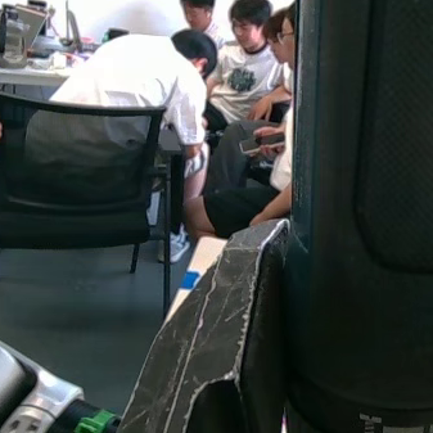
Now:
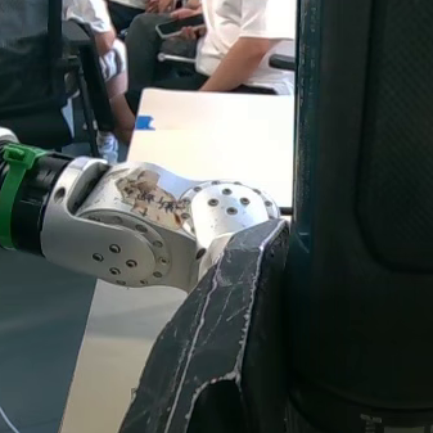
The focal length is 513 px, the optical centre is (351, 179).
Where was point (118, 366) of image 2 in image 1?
out of view
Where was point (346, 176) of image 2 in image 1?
on the gripper
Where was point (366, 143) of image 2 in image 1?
on the gripper
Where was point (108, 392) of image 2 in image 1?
out of view
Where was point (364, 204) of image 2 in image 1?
on the gripper
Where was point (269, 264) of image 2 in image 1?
on the gripper
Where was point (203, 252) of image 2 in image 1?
out of view
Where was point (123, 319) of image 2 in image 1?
out of view
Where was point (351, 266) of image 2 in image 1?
on the gripper
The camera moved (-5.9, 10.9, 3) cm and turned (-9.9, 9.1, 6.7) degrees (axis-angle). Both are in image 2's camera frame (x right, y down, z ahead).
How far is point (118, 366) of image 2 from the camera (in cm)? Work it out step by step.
Match in image 1: out of view, so can't triangulate
Depth by eye ≈ 26.9 cm
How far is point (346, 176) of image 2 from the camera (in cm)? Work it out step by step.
Match in image 1: it moves with the camera, so can't triangulate
Depth by eye ≈ 6.4 cm
